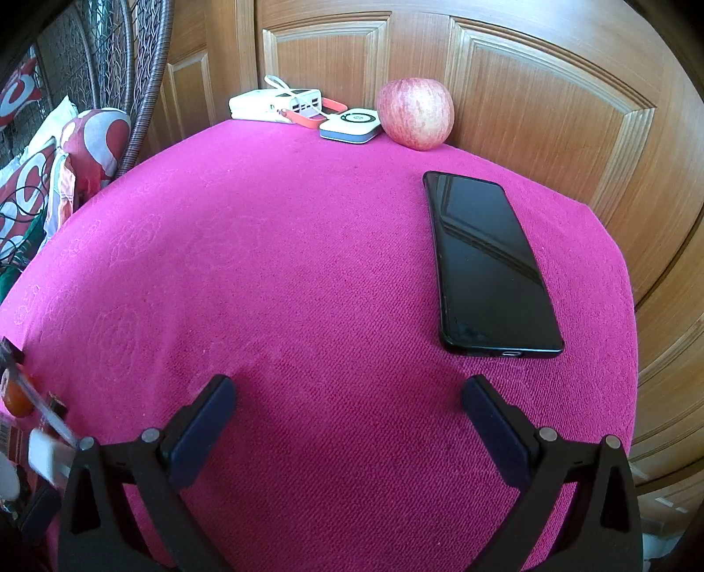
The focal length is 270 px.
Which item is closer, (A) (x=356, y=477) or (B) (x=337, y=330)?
(A) (x=356, y=477)

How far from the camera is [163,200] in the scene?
0.652ft

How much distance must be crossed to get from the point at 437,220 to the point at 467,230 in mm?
20

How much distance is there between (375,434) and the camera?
0.097m

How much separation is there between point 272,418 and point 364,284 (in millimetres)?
81

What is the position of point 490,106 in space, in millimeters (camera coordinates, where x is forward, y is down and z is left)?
(217, -215, -158)

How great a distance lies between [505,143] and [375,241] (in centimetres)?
23.2

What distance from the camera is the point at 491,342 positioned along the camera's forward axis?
111 millimetres

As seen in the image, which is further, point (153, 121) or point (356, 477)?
point (153, 121)

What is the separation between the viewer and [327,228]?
0.169 meters

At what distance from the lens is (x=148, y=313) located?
0.127m

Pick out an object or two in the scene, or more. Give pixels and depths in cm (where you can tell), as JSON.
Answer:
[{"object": "wicker chair", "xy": [132, 66]}, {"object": "pink cloth", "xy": [308, 263], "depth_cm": 15.0}]

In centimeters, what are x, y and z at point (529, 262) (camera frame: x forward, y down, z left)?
(14.2, -2.1, -11.3)

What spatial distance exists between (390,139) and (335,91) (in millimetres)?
140

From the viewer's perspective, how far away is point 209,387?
3.52 inches

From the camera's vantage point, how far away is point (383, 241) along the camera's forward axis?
0.162 m

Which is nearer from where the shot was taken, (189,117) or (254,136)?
(254,136)

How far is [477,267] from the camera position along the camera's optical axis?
5.44 inches
